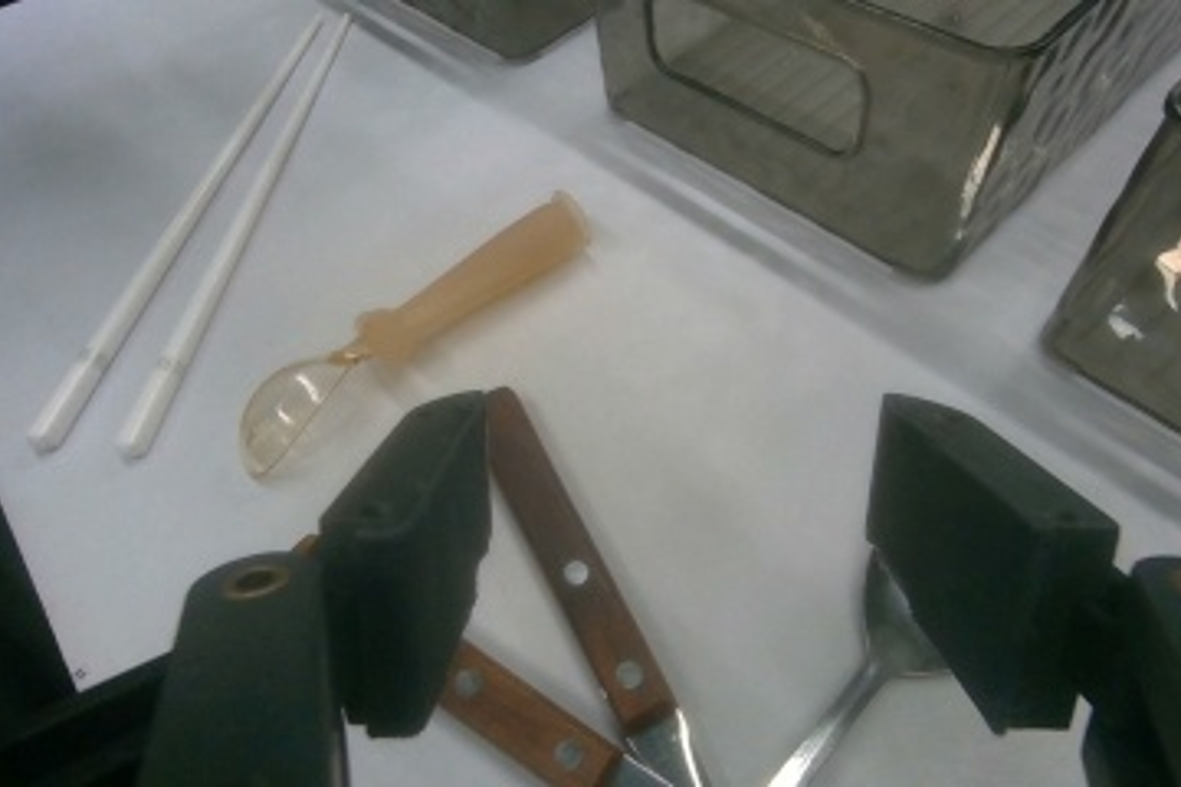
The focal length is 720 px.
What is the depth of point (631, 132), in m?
0.278
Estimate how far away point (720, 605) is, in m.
0.172
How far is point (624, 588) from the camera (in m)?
0.177
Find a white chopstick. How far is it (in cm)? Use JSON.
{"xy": [77, 385], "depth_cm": 22.7}
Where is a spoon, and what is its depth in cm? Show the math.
Location: (542, 241)
Edges: (240, 443), (576, 207)
Apparent size = sqrt((576 - 240)**2 + (443 - 207)**2) = 411 px
Real size ~ 12.6 cm
Depth = focal length * real size / apparent size = 720 * 12.6 / 411 = 22.1 cm
